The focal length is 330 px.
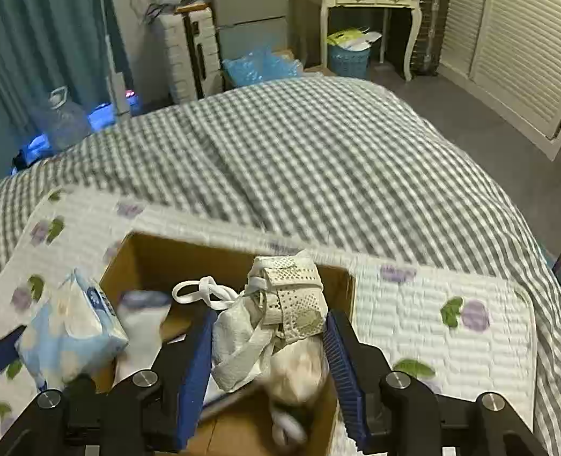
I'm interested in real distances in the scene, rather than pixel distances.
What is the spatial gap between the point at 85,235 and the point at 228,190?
218 millimetres

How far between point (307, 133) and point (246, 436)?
45.1cm

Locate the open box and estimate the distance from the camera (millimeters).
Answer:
(143,257), 321 millimeters

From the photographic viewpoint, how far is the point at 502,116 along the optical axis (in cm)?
182.3

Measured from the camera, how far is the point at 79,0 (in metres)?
1.343

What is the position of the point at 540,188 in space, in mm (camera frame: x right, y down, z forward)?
(1444, -222, 1402)

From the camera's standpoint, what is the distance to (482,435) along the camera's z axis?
5.7cm

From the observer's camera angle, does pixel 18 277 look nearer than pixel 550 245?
Yes

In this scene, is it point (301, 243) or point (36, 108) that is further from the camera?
point (36, 108)

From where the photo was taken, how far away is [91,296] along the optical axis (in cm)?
14.9

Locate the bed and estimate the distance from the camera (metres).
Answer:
(299,149), 0.516 metres

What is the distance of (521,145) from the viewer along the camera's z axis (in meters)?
1.634

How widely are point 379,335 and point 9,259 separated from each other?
0.541m

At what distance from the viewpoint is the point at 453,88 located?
2044 millimetres

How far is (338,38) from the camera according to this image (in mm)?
1809

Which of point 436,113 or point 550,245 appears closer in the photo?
point 550,245

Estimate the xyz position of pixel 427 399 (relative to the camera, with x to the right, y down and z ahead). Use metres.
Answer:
(0.038, 0.044, 0.071)

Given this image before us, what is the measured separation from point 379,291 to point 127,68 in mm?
2056

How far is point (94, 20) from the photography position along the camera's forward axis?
1.480 metres
